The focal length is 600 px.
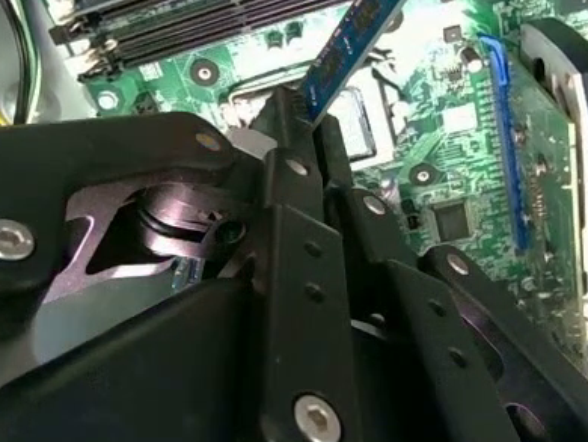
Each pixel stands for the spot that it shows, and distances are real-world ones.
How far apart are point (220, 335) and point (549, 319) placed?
8.90 inches

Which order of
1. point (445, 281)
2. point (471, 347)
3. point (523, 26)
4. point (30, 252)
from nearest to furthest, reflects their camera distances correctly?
point (30, 252), point (471, 347), point (445, 281), point (523, 26)

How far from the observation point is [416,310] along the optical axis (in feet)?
0.316

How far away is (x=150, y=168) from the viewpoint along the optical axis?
10.0 centimetres

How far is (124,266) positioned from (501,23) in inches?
7.20

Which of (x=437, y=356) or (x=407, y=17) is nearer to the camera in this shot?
(x=437, y=356)

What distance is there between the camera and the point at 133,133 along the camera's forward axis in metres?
0.104

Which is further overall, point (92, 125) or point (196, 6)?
point (196, 6)

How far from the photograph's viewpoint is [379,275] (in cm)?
10.7

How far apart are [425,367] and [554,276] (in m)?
0.176

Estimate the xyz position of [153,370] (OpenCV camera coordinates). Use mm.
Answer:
(-17, 17, 71)

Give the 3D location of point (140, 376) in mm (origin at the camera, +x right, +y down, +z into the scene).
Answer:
(-18, 18, 69)

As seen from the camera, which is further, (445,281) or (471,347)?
(445,281)

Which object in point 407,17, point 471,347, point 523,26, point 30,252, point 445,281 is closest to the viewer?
point 30,252

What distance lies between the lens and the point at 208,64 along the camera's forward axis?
23.6 cm

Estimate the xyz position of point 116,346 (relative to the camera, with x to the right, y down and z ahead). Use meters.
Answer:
(-0.021, 0.015, 0.071)

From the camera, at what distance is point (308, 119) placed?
0.155 meters

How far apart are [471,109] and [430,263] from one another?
5.70 inches

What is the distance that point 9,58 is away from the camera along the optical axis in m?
0.243

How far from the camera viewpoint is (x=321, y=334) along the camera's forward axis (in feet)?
0.264

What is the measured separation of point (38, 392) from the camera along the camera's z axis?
61 mm

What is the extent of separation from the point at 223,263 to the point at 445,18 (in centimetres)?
15.4
